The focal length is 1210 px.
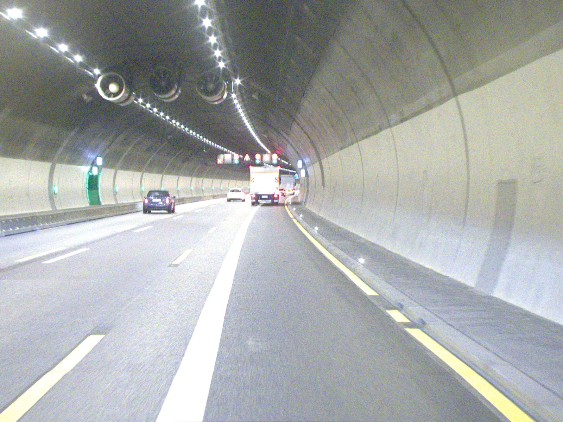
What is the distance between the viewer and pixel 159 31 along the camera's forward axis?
170 ft

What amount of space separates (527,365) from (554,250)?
4247mm

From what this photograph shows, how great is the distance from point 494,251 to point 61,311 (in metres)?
6.46

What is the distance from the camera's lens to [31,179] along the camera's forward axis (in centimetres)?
6668

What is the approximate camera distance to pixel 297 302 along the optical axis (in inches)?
661

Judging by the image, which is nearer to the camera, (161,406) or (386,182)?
(161,406)

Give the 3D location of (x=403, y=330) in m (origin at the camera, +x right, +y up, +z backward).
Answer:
(1.36, -1.32, -13.45)

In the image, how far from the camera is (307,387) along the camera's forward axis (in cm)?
942

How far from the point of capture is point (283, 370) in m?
10.4

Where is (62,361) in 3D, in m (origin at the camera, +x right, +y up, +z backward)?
(-1.95, -1.33, -10.70)

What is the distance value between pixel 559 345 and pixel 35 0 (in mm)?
31664

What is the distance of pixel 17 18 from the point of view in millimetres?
40986

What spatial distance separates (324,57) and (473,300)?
69.2 feet

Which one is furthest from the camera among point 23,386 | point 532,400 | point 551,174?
point 551,174

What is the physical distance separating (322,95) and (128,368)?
36601 mm

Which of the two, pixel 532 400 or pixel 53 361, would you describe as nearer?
pixel 532 400

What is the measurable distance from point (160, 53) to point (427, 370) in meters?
51.1

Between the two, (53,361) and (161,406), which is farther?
(53,361)

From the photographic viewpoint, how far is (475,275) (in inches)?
729

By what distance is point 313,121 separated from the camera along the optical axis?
62872mm

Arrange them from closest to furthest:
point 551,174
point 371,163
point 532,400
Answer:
1. point 532,400
2. point 551,174
3. point 371,163

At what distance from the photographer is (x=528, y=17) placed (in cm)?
1426

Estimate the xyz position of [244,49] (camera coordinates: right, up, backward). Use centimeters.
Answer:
(-156, 681, -5122)
